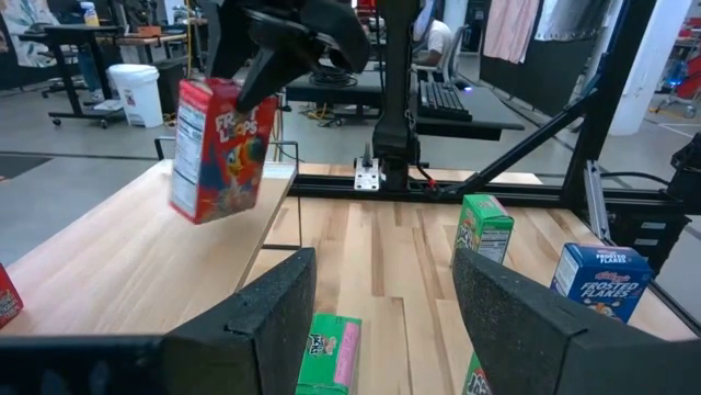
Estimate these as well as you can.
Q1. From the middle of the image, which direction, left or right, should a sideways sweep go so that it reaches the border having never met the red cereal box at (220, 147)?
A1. right

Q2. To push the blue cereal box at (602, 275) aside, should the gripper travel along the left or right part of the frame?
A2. right

